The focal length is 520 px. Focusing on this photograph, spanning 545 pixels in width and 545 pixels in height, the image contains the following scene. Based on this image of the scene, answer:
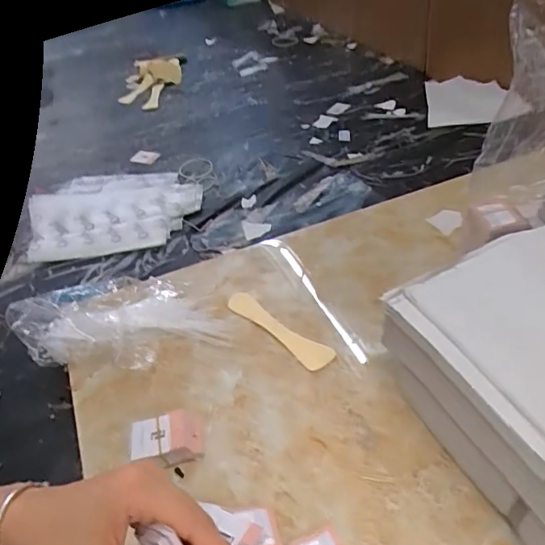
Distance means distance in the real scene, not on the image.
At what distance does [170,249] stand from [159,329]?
8.22 inches

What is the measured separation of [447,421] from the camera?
0.436 meters

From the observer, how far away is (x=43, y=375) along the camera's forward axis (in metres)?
0.579

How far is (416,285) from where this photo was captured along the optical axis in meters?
0.465

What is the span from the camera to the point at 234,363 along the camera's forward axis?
55.3cm

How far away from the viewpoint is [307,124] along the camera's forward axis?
3.622 ft

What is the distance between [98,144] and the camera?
1.055 meters

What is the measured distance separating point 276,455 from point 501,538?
0.622ft

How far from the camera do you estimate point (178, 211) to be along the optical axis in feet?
2.705

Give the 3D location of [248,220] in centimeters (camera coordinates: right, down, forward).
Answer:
(-3.8, -8.4, 83.0)

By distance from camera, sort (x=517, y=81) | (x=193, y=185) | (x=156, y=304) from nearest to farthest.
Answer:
1. (x=517, y=81)
2. (x=156, y=304)
3. (x=193, y=185)

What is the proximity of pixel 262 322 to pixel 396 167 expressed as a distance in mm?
412

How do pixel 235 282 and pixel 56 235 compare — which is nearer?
pixel 235 282

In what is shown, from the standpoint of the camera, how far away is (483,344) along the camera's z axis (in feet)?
1.452

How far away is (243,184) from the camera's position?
0.908 metres

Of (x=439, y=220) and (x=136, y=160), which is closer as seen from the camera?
(x=439, y=220)

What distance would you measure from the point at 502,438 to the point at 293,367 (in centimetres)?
22.8

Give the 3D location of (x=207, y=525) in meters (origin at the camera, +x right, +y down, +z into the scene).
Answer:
(-0.035, 0.135, 0.276)

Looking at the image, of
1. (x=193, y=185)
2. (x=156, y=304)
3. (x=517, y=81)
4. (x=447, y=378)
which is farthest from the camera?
(x=193, y=185)

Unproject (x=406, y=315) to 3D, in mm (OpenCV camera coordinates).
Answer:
(116, 37, 447)

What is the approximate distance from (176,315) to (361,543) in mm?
303

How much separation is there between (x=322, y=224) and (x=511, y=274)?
33.4 centimetres

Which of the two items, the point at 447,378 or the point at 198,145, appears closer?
the point at 447,378
